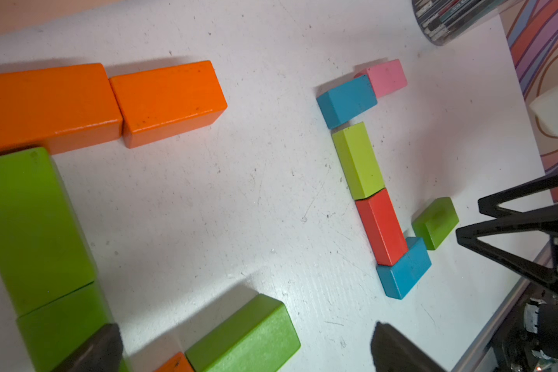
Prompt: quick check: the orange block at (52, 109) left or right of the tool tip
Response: Left

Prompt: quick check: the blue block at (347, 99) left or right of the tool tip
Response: Right

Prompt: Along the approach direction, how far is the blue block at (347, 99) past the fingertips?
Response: 17.3 centimetres

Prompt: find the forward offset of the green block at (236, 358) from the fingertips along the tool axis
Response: 2.4 centimetres

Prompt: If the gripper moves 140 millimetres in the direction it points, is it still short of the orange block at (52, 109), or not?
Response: No

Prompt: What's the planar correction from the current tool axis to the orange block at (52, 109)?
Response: 8.4 centimetres left, then 6.7 centimetres up

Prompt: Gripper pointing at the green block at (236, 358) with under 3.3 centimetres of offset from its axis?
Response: No

